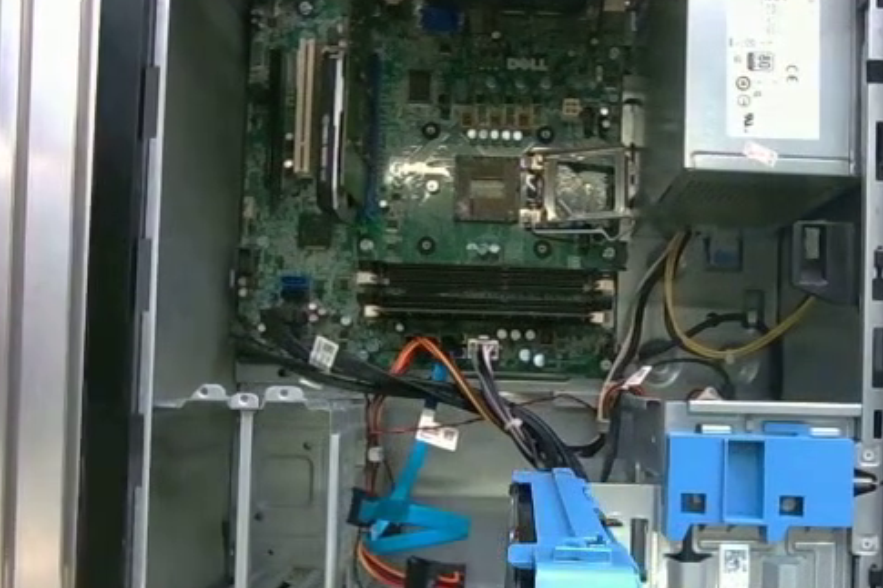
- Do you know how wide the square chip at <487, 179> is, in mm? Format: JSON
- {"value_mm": 40}
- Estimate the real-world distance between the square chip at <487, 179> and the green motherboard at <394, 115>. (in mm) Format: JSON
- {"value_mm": 74}
